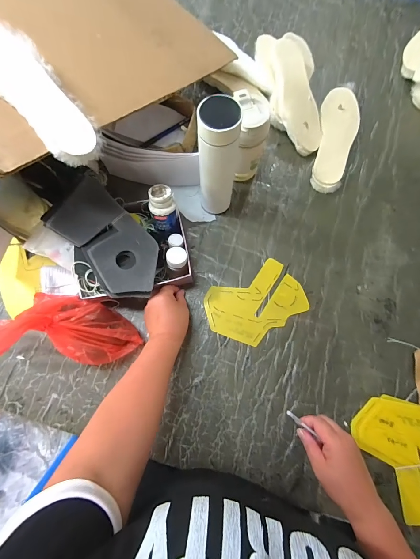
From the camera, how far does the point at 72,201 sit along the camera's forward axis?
0.435 meters

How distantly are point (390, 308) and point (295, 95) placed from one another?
486 millimetres

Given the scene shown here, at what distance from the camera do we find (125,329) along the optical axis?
48.4 cm

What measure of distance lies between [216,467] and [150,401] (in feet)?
0.670

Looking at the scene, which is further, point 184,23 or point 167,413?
point 184,23

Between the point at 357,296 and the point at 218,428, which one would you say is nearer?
the point at 218,428

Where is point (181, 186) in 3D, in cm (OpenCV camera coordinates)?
(-6.3, -20.5, 58.8)

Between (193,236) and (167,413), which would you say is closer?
(167,413)

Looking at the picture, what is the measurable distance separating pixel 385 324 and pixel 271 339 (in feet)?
0.744

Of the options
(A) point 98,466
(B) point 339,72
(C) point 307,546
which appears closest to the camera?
(C) point 307,546

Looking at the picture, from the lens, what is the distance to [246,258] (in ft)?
1.818

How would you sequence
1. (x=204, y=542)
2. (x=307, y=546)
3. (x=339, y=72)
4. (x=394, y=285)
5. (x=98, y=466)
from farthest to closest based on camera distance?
(x=339, y=72), (x=394, y=285), (x=98, y=466), (x=307, y=546), (x=204, y=542)

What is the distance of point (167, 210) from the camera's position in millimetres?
479

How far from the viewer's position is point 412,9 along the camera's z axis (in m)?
0.676

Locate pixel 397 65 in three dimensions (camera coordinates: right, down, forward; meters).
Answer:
(0.455, -0.522, 0.648)

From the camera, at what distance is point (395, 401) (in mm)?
473

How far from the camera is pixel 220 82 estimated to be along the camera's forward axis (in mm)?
631

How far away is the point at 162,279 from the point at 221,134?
273 mm

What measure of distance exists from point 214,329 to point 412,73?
0.735 meters

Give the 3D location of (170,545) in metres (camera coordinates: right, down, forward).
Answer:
(-0.030, 0.200, 0.200)

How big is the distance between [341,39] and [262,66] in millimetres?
234

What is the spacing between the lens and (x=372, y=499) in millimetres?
343

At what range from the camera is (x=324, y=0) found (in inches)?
27.39
